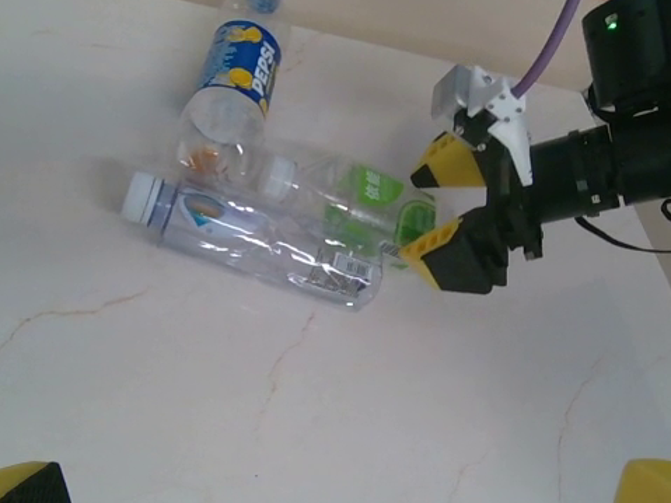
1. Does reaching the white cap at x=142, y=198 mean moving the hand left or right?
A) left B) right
A)
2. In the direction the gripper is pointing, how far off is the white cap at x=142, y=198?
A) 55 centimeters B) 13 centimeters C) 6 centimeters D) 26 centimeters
D)
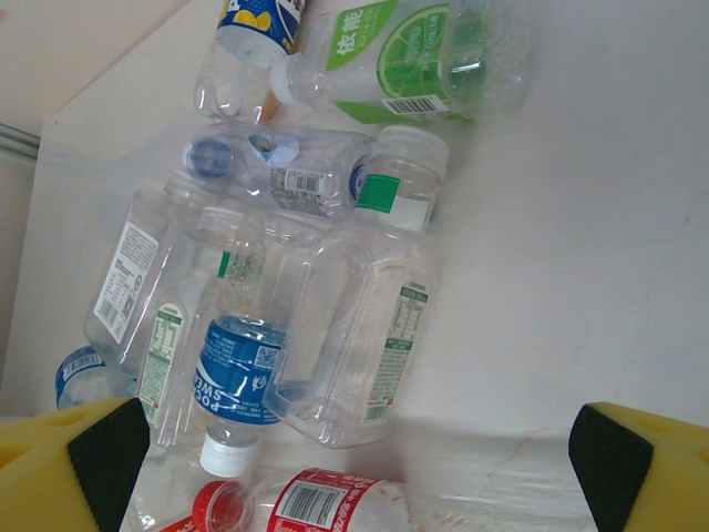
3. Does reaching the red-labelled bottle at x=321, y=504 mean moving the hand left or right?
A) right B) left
B)
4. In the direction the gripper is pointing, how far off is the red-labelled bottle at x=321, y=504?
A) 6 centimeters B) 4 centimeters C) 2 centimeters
A)
